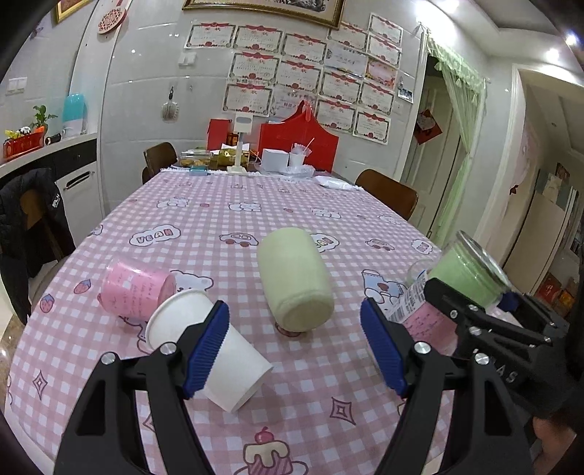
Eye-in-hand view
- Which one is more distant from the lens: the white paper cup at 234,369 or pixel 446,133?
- Pixel 446,133
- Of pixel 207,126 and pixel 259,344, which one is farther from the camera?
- Pixel 207,126
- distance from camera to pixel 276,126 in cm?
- Roughly 102.5 cm
